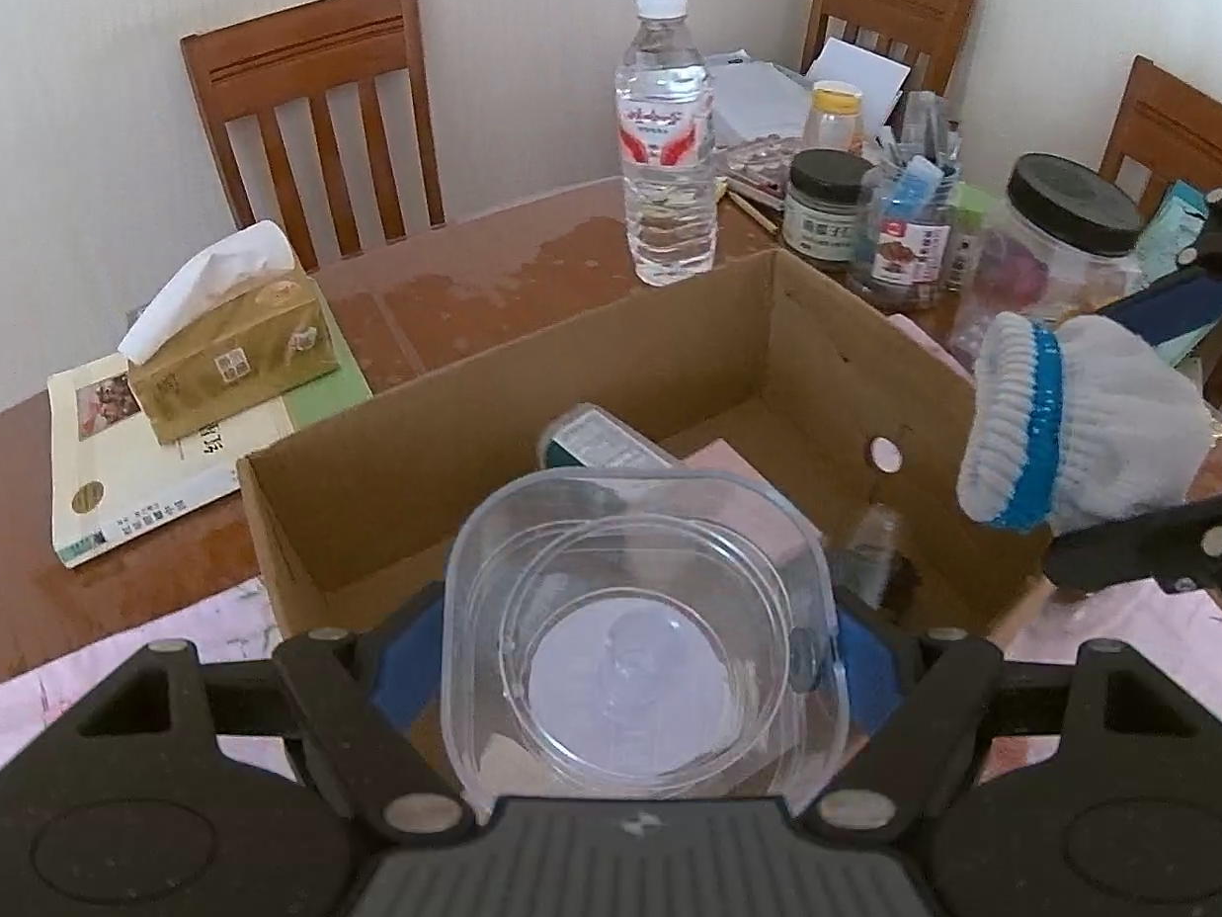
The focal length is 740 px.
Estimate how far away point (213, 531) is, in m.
0.38
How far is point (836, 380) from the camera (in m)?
0.38
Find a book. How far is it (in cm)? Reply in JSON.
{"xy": [118, 481], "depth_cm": 37.5}
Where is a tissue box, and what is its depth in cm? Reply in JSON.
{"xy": [244, 352], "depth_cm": 39.7}
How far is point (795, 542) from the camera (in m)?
0.14
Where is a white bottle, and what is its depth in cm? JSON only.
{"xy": [661, 80], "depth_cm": 43.4}
